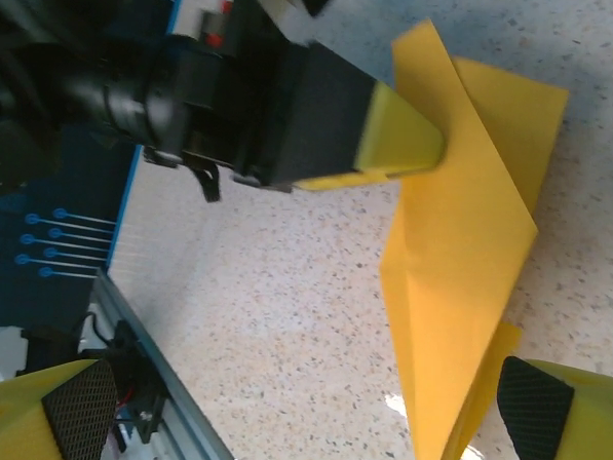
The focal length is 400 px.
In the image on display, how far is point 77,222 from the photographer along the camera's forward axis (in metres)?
0.724

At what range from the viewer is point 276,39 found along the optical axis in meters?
0.168

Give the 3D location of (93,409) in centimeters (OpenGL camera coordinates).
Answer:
(-4.6, -3.9, -8.5)

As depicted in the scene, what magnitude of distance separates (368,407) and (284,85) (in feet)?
0.612

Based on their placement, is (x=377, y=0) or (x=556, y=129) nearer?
(x=556, y=129)

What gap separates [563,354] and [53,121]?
262 mm

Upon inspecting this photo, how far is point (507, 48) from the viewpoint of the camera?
21.4 cm

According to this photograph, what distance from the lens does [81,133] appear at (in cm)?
69.7

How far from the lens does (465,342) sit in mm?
161

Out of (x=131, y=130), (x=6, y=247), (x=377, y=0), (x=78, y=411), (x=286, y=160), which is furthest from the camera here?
(x=6, y=247)

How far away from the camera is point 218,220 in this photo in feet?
1.401

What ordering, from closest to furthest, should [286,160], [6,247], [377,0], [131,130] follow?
[286,160], [131,130], [377,0], [6,247]

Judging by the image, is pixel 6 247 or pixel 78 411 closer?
pixel 78 411

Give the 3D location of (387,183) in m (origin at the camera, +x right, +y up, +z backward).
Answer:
(0.052, 0.030, -0.260)

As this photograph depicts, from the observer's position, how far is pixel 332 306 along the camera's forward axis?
10.92 inches

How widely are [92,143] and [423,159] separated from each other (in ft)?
2.315

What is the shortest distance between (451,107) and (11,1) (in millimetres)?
182

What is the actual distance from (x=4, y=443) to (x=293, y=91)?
0.142m

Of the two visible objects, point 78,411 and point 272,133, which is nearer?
point 78,411

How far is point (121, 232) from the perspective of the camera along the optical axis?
0.693 metres

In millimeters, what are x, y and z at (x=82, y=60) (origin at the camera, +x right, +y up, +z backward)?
(-104, 79, -183)

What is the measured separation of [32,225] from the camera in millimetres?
684

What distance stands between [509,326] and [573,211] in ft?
0.192
